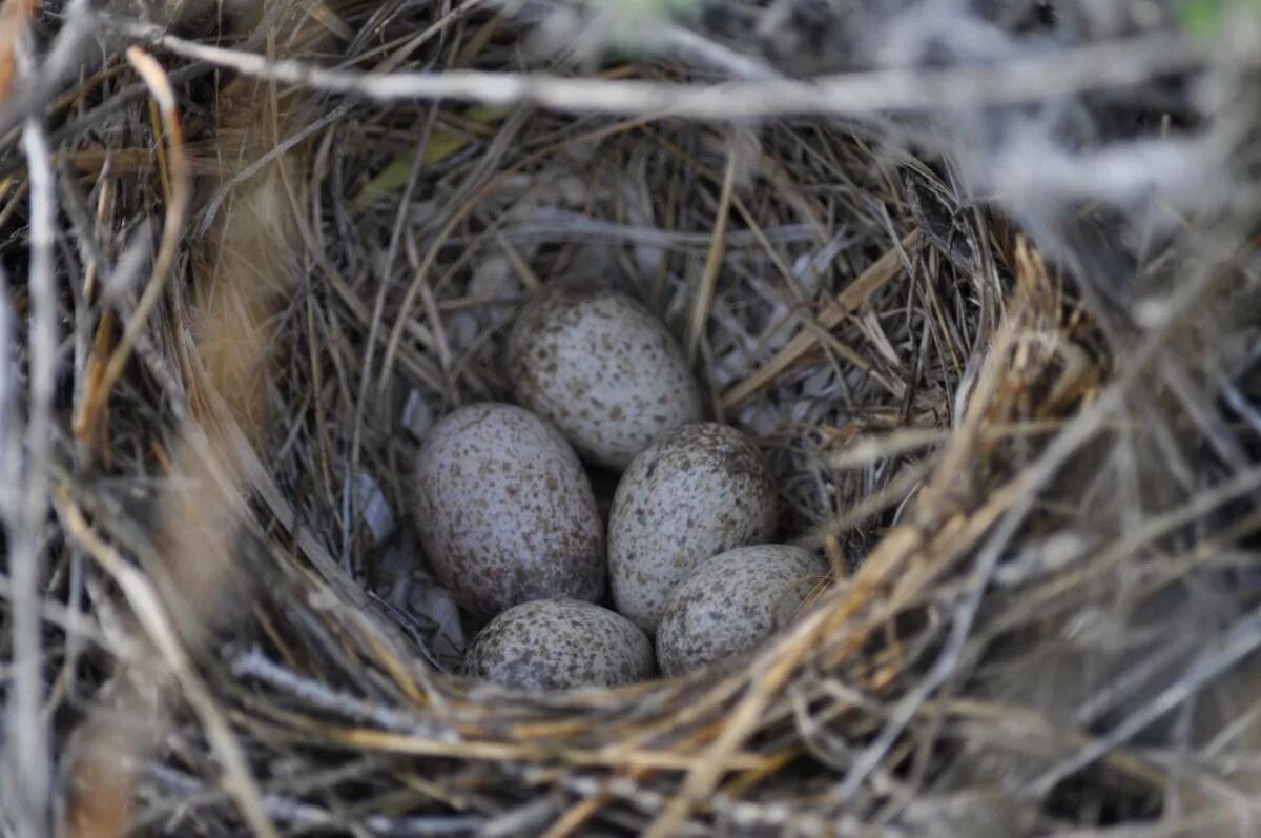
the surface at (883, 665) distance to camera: 16 centimetres.
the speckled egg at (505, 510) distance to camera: 20 centimetres.
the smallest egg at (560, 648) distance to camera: 18 centimetres.
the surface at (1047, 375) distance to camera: 16 centimetres.
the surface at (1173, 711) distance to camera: 15 centimetres.
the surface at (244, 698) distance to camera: 16 centimetres.
